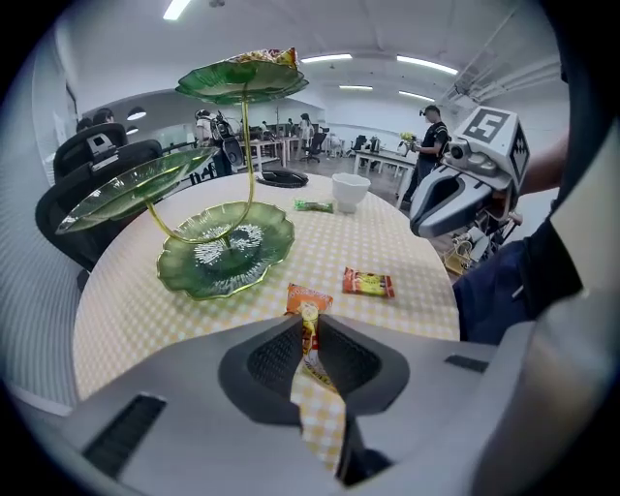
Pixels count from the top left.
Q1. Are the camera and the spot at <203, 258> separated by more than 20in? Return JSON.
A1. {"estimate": false}

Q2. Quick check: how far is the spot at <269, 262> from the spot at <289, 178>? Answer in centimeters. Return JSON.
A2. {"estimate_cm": 42.9}

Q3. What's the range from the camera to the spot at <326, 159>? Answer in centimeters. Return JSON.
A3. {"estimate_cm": 480.6}

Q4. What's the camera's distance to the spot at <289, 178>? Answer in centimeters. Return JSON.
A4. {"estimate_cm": 53.1}

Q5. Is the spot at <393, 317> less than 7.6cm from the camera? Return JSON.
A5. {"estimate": false}

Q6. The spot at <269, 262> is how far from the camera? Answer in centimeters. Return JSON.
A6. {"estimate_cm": 20.5}

